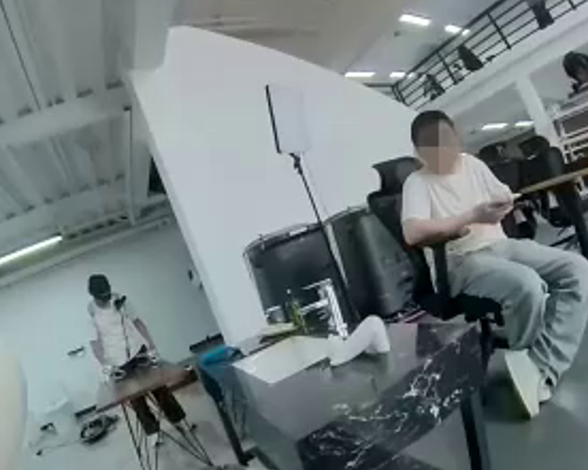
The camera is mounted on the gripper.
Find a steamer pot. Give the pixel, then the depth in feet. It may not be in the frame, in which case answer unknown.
unknown

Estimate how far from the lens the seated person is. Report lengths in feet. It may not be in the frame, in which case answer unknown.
Around 4.4 ft

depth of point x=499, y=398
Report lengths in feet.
Around 4.0 ft

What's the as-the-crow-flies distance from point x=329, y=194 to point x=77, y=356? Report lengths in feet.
Around 13.4 ft

